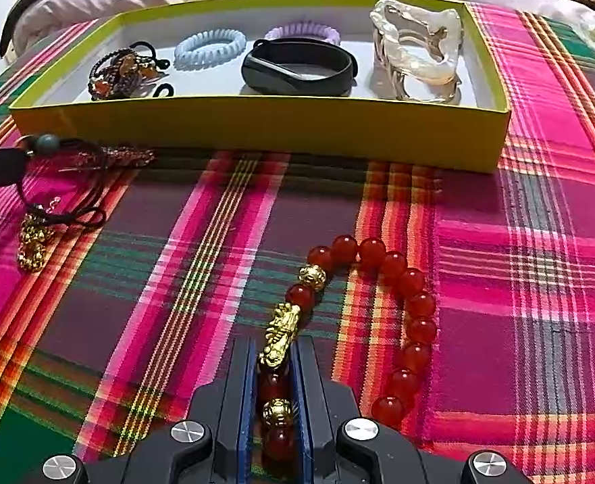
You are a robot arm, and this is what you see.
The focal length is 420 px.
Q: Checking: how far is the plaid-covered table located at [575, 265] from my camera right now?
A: It's 14cm away.
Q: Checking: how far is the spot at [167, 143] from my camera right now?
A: It's 20cm away.
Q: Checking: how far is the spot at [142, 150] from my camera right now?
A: It's 20cm away.
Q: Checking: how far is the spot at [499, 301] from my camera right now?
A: It's 14cm away.
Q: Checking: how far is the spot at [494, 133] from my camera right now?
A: It's 16cm away.
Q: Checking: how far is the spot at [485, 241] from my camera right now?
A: It's 15cm away.
